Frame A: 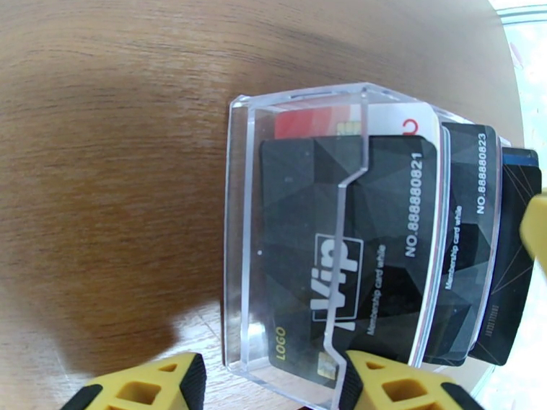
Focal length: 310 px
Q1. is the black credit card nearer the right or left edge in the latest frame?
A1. right

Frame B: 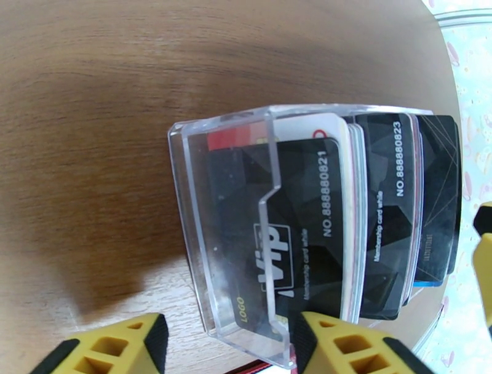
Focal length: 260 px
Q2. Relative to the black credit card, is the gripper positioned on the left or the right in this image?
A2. left

